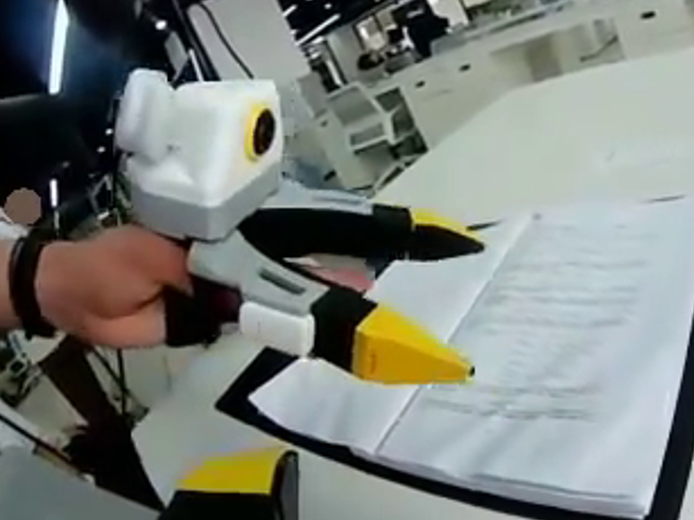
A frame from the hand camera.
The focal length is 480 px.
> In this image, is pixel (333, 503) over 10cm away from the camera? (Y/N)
Y.
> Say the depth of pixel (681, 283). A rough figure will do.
Approximately 27cm.
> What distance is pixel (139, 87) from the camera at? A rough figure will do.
Roughly 19cm from the viewpoint.
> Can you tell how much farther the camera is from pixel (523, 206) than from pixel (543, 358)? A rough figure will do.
Approximately 23cm.
